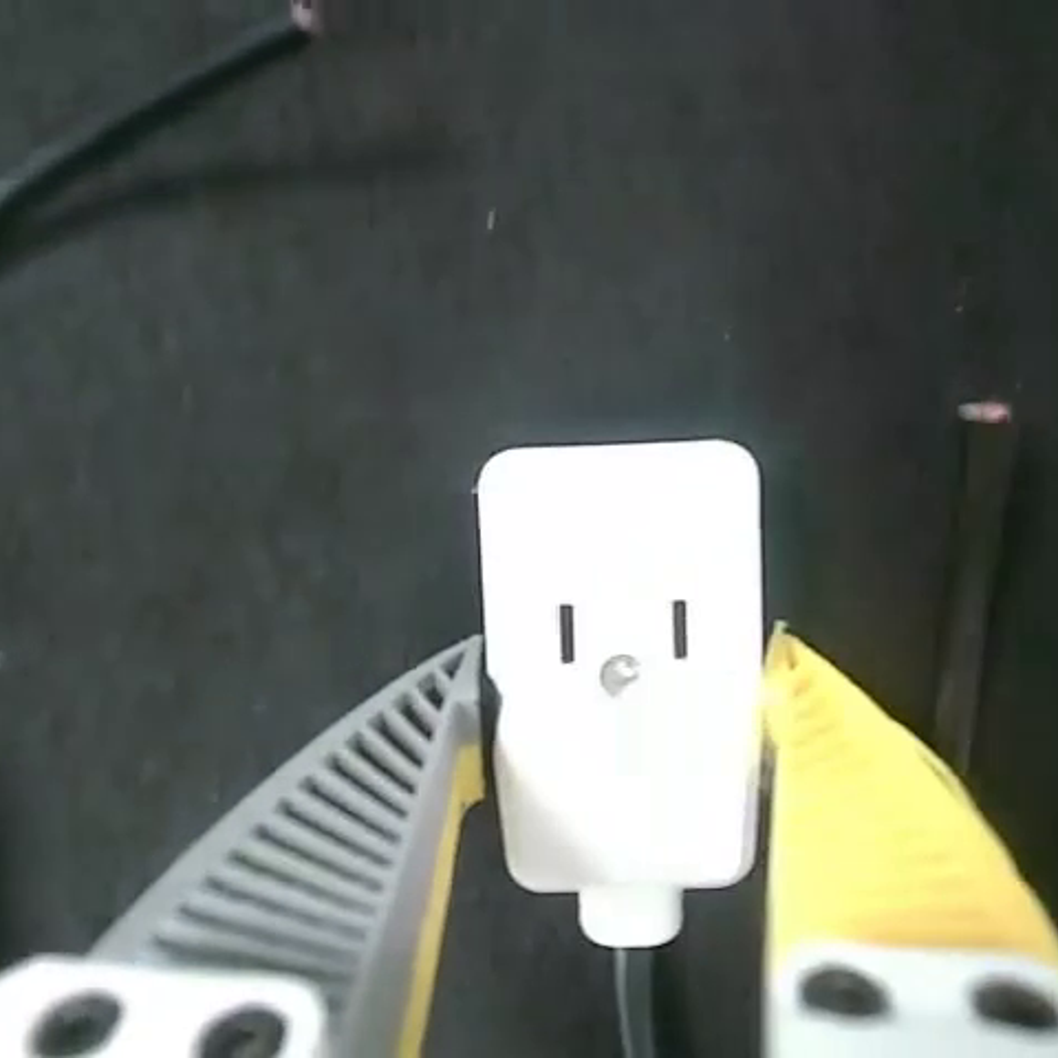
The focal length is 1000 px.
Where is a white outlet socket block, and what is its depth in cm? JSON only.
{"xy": [620, 549], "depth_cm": 11.2}
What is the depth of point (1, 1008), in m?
0.07
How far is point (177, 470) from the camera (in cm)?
12.0
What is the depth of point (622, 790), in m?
0.12
